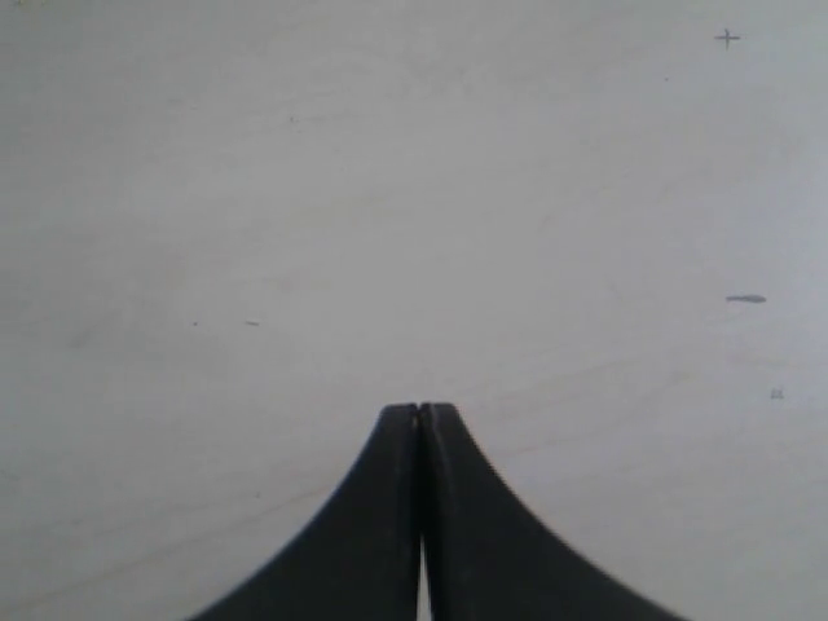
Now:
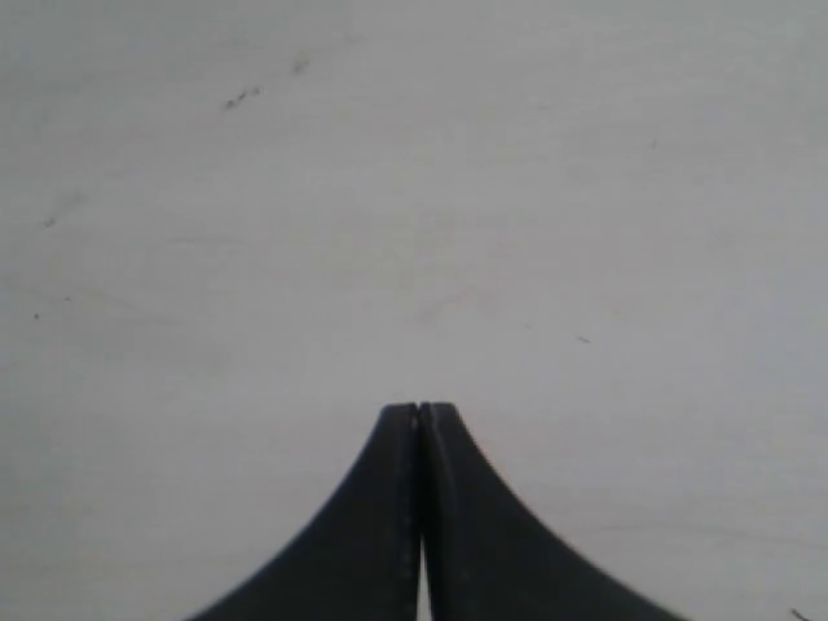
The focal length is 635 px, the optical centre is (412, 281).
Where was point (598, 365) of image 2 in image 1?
[276, 343]
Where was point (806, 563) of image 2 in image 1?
hidden
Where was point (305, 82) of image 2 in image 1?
out of view
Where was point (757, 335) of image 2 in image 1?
[415, 280]
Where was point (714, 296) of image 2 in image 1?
[374, 253]
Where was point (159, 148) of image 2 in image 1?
out of view
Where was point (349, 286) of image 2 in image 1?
out of view
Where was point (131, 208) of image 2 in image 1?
out of view
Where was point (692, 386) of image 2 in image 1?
[365, 340]
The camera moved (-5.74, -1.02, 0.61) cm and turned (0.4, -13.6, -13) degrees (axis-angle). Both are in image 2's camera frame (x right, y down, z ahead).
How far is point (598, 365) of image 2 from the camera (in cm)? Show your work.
In image 1: (276, 343)
Lens distortion: small
With the camera's turn undone = (276, 343) rotated by (-0.4, 13.6, 13) degrees = (417, 331)
Shift in x = 417 − 598 = -181 px
Pixels from centre = 417 − 412 = 5 px
Depth = (focal length × move right − pixels from centre × move ahead) ÷ shift = (635 × (-5.74) − 5 × 0.61) ÷ (-181) = (-3644.9 − 3.05) ÷ (-181) = -3647.95 ÷ (-181) = 20.2 cm
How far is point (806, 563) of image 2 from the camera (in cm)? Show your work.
In image 1: hidden, so can't triangulate
Estimated depth ≈ 18.1 cm
